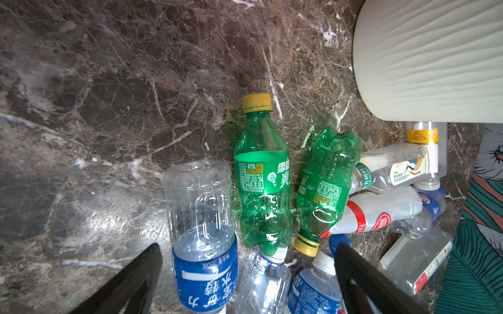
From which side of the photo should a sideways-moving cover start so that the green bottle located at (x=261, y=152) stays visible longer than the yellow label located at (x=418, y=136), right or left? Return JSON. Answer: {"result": "right"}
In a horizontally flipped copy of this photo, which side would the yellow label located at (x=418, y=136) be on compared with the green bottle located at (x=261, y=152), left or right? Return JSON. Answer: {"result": "left"}
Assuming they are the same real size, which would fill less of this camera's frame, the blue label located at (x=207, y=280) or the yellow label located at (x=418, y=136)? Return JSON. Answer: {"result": "the yellow label"}
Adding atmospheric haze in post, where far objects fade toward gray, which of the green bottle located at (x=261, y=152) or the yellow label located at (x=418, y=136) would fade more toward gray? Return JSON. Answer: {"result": "the yellow label"}
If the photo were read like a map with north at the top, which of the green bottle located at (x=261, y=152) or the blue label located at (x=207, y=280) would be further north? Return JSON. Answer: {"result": "the green bottle"}
